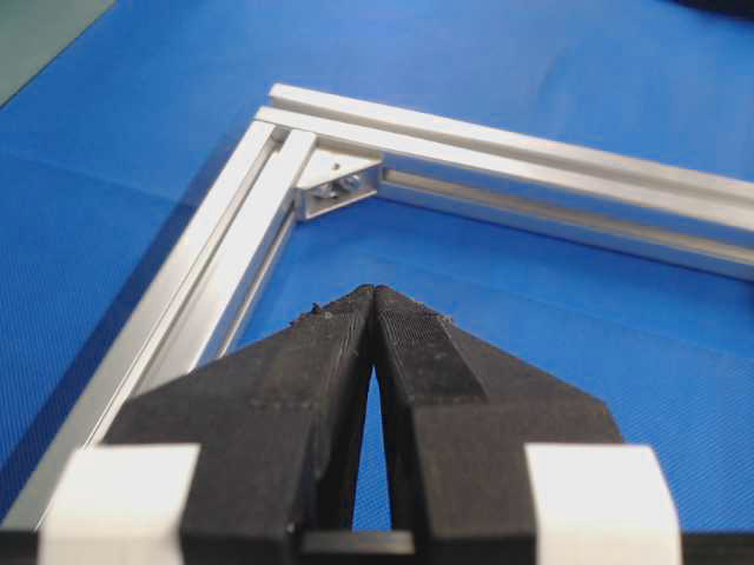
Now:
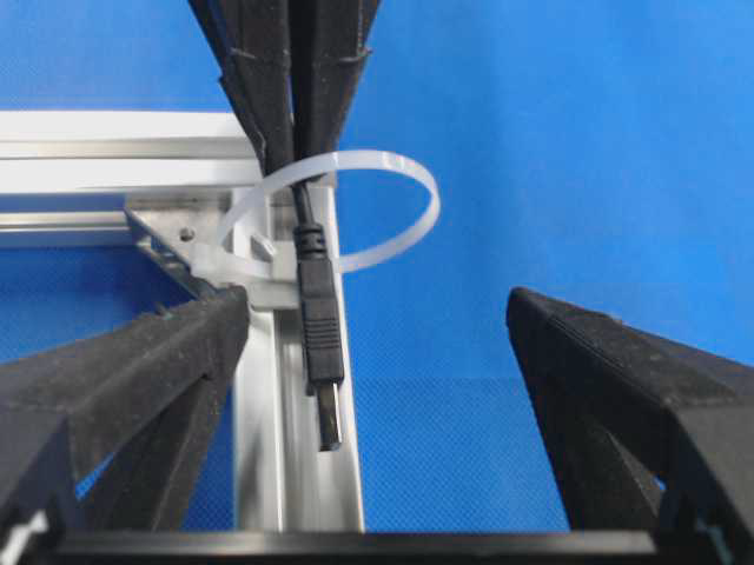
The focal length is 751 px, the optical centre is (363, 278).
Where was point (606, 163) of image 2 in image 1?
out of view
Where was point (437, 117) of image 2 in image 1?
out of view
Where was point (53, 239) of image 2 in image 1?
[700, 261]
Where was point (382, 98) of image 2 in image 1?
out of view
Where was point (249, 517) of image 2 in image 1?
out of view
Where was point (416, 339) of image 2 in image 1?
out of view
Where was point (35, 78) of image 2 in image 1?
[664, 158]
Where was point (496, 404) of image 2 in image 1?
out of view
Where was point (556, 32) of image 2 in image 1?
out of view
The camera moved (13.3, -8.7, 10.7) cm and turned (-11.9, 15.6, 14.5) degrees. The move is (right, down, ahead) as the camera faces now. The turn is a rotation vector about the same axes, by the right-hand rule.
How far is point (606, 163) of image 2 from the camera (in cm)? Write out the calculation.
Same point in image 1: out of view, so can't triangulate
Depth by eye ≈ 27.7 cm
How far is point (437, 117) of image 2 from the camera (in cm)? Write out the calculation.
Same point in image 1: out of view, so can't triangulate
Depth by eye ≈ 27.8 cm
